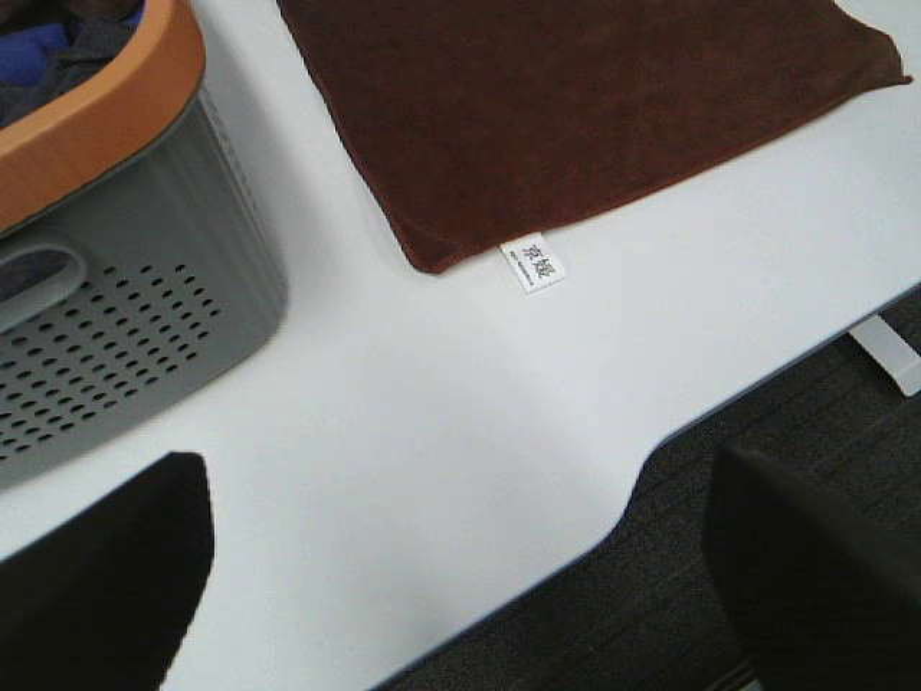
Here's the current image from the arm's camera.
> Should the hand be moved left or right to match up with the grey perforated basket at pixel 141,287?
Left.
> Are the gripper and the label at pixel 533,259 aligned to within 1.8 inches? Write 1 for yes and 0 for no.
0
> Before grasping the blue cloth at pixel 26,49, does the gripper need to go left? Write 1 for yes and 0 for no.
1
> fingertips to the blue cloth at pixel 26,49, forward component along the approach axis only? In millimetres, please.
340 millimetres.
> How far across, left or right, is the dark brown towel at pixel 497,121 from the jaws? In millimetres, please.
Right: 30 millimetres.
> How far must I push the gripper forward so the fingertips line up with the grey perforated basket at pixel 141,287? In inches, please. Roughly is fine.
7 inches.
